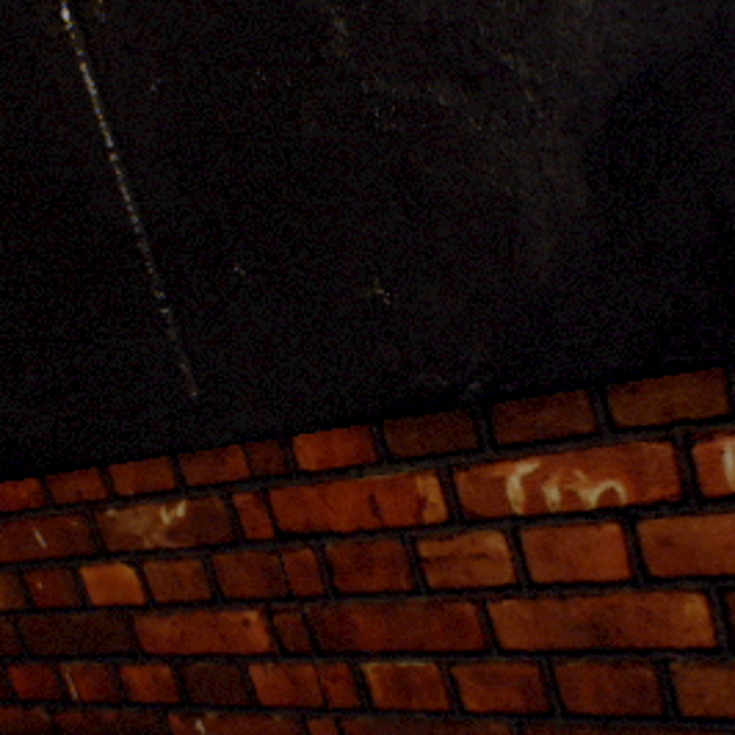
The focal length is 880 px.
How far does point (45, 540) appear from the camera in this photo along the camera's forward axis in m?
1.61

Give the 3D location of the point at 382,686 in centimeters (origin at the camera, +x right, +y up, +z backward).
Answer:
(3, -49, -133)

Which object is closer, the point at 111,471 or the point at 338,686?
the point at 338,686

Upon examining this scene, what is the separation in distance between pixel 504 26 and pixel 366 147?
206 millimetres

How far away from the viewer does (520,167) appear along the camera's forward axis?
0.97 m

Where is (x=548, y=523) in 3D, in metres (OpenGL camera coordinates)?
(0.24, -0.21, -1.13)

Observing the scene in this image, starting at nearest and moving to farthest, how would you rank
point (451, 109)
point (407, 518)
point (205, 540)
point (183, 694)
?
point (451, 109), point (407, 518), point (205, 540), point (183, 694)

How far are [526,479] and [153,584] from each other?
0.72m

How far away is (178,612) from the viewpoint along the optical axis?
1501 mm

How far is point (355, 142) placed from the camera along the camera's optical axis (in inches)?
41.4

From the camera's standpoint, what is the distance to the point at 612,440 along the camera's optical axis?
3.49ft

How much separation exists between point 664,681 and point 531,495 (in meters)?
0.29

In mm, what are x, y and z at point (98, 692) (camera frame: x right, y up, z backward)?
(-508, -619, -1663)

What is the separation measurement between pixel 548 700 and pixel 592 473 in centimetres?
35

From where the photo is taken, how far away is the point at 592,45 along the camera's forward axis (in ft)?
2.96

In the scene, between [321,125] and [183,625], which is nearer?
[321,125]

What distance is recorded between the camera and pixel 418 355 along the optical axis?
108 centimetres

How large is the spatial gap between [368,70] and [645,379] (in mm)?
476

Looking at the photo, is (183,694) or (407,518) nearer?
(407,518)

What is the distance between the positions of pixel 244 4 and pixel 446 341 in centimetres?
46

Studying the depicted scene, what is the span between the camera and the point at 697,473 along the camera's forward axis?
1.02 m

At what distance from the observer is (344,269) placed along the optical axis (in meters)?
1.10

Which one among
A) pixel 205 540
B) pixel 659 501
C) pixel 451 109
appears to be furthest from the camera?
pixel 205 540
